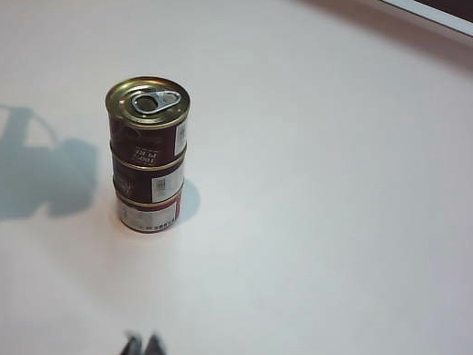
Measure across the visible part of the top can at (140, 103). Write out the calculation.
Physical span ≈ 5.3 cm
Edges: (105, 103), (189, 103)
Span in the image = 189 − 105 = 84 px
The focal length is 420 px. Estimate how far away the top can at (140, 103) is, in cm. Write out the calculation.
Depth = focal length × physical span / span in the image = 420 × 5.3 / 84 = 26.5 cm
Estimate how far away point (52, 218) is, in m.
0.331
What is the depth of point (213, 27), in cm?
55.8
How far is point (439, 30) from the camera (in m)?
0.592
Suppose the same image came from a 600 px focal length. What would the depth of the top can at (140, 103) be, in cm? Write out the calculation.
Depth = focal length × physical span / span in the image = 600 × 5.3 / 84 = 37.9 cm
